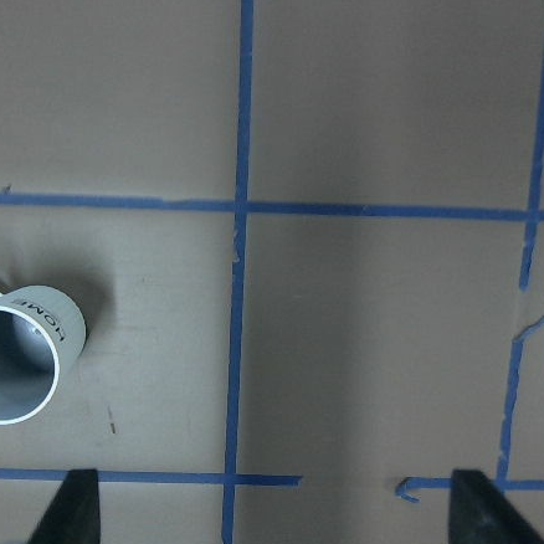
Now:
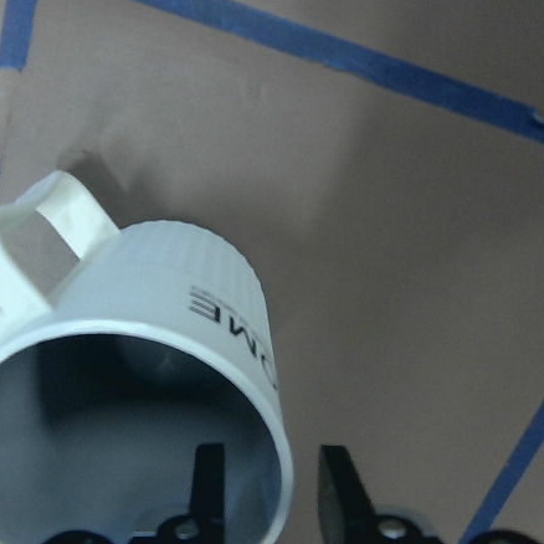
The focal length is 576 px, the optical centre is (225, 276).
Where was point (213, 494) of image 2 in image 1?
on the gripper
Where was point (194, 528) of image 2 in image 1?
on the gripper
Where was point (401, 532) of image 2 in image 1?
on the gripper
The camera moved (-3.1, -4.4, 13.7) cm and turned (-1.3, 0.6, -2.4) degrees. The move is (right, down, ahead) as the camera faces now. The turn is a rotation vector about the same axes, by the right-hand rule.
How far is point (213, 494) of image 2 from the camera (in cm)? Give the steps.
Match in image 1: it moves with the camera, so can't triangulate
Estimated depth ≈ 12.9 cm
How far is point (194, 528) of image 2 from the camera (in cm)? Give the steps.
Match in image 1: it moves with the camera, so can't triangulate
Estimated depth ≈ 11.3 cm
